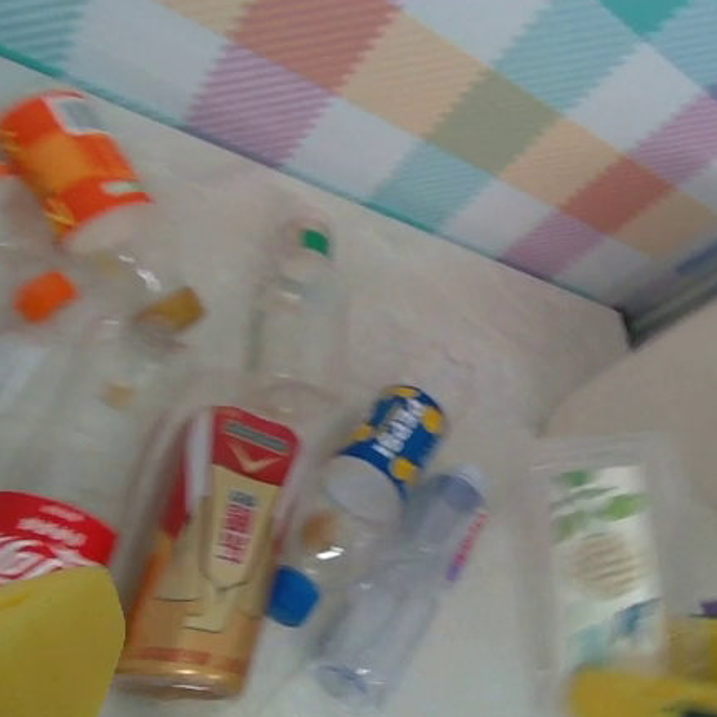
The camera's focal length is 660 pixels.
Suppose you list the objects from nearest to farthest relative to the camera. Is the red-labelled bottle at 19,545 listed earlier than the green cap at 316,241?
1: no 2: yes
2
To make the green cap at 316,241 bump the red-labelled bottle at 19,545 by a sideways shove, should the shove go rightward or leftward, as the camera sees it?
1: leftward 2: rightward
1
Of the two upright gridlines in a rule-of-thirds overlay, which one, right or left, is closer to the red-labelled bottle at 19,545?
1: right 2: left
2
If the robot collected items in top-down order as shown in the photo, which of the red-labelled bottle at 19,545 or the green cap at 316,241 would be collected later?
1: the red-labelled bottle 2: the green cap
1
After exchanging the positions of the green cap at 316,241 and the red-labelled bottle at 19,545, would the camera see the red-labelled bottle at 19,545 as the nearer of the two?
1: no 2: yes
1
